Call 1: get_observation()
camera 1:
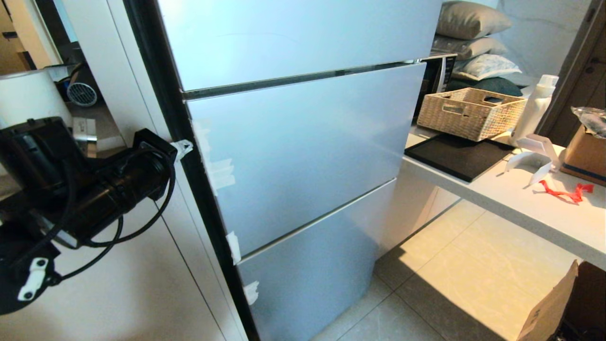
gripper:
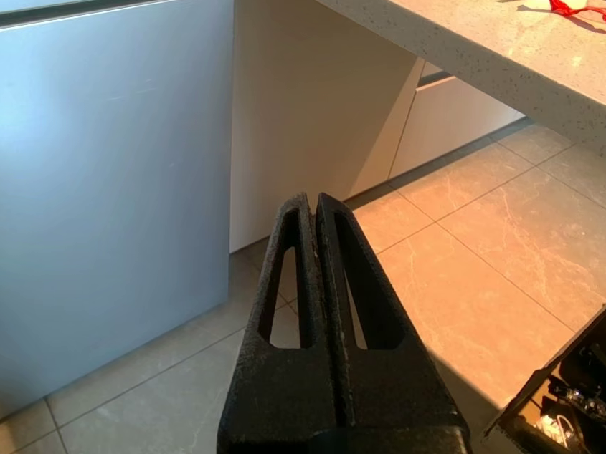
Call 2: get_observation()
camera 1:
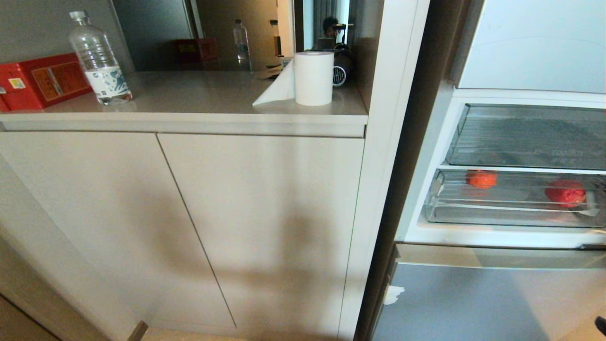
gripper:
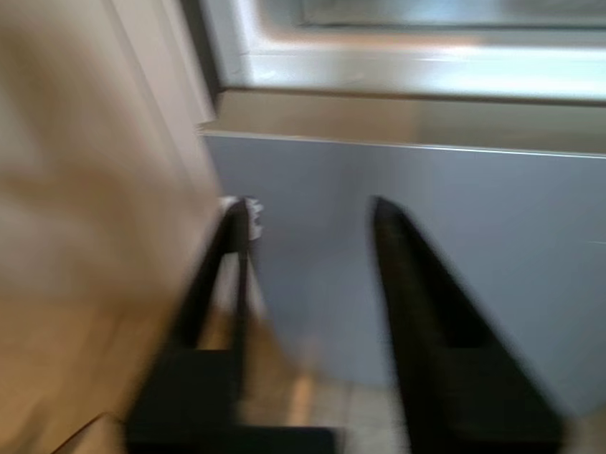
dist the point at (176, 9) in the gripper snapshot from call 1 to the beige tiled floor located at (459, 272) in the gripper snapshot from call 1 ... 42 in
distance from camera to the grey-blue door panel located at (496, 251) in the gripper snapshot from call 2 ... 20 in
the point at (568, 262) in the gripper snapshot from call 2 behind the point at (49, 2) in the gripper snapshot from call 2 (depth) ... 4 in
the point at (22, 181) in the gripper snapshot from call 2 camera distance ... 28 in
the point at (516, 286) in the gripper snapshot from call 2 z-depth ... 23 in
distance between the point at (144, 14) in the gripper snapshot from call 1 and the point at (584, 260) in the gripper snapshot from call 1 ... 56 in
